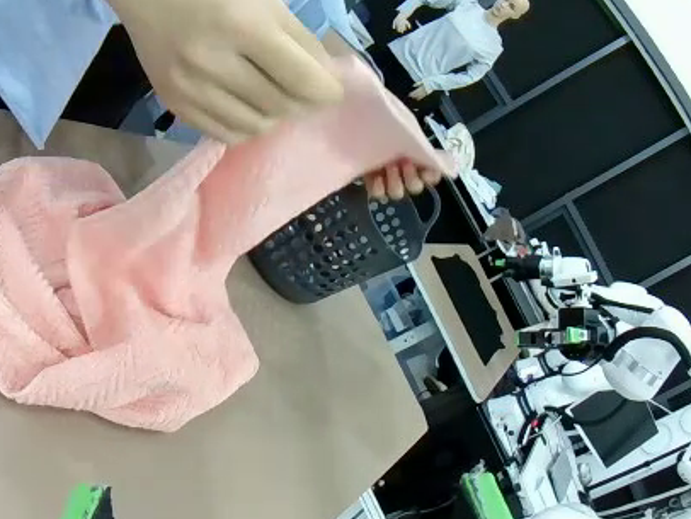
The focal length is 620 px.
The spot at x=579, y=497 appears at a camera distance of 8.4 feet.
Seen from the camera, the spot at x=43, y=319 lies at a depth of 1.7 feet.
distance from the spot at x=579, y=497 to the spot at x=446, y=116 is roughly 11.7 feet
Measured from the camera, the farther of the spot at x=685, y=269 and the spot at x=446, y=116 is the spot at x=446, y=116.
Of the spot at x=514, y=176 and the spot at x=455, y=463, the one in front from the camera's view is the spot at x=455, y=463.
